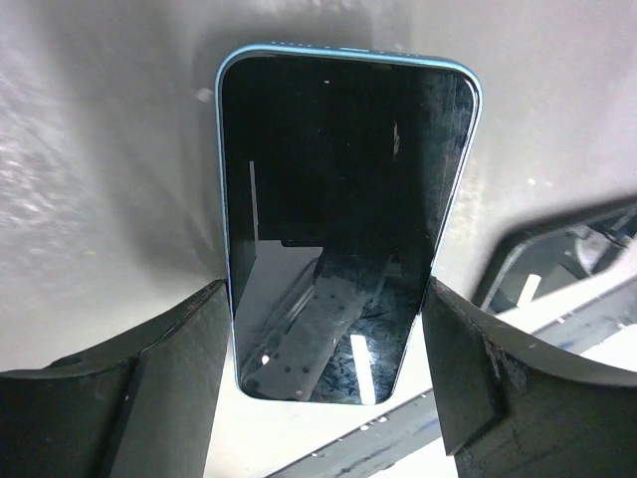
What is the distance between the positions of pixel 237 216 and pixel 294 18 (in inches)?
2.29

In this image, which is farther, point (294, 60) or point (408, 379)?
point (408, 379)

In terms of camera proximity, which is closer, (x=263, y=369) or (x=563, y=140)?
(x=263, y=369)

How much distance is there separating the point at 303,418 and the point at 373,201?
19.6cm

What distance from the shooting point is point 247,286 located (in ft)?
0.44

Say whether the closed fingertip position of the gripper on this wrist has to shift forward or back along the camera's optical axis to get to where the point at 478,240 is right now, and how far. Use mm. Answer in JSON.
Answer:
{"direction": "forward", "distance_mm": 65}

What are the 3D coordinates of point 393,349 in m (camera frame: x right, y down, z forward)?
(0.028, 0.044, 0.155)

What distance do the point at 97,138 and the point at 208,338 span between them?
2.52 inches

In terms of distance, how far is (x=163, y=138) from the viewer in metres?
0.11

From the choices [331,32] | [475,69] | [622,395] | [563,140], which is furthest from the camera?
[563,140]

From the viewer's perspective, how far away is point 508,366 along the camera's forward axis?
0.08 meters

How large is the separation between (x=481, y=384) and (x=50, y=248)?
0.13 metres

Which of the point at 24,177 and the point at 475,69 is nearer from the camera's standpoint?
the point at 24,177

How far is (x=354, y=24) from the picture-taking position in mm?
114

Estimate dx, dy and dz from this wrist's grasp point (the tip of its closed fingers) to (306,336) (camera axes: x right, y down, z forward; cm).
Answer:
(-0.8, 1.8, 0.0)

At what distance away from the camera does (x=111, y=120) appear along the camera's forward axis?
0.10 meters

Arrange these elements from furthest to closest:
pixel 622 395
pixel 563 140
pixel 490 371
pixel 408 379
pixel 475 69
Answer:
pixel 408 379
pixel 563 140
pixel 475 69
pixel 490 371
pixel 622 395

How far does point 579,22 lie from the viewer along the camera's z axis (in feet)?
0.49

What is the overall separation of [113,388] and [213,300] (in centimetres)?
5.7

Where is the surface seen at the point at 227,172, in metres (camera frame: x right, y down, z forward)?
(-0.027, -0.019, 0.111)

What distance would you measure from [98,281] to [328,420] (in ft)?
0.68

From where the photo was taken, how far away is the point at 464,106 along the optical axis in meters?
0.10

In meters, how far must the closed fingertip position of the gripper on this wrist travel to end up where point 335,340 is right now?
0.02

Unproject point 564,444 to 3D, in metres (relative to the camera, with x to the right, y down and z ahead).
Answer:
(0.038, 0.032, 0.060)

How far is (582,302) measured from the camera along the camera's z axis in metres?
0.35

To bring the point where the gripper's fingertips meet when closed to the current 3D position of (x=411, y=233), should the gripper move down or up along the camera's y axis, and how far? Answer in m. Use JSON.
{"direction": "up", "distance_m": 0.021}

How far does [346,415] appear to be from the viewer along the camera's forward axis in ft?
0.94
